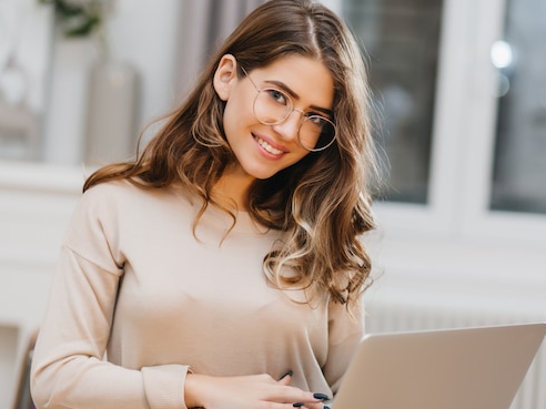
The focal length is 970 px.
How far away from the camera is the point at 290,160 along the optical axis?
170 cm

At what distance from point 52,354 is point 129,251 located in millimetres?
211

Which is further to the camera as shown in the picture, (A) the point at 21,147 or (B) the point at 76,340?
(A) the point at 21,147

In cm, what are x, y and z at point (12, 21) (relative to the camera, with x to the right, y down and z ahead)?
(-93, -65, 345)

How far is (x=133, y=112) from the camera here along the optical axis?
3.43 meters

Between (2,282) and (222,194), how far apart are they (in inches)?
68.3

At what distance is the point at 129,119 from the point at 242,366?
6.21 ft

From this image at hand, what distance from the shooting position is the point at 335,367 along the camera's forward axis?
184cm

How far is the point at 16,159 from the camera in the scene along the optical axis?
3446mm

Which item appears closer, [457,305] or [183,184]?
[183,184]

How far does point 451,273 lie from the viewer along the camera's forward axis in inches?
134

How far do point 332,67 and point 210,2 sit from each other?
5.85 feet

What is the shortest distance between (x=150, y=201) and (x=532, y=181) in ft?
7.43

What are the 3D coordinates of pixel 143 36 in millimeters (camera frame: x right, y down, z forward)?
(-476, -621, 3557)

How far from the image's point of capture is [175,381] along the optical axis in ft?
5.06

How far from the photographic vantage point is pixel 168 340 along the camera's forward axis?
5.35 ft

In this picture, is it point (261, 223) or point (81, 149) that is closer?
point (261, 223)

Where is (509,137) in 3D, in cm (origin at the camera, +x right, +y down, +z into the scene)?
(89, -25, 362)

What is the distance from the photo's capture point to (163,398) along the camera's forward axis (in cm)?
153

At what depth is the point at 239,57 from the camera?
1717 mm

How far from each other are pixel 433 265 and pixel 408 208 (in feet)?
0.88
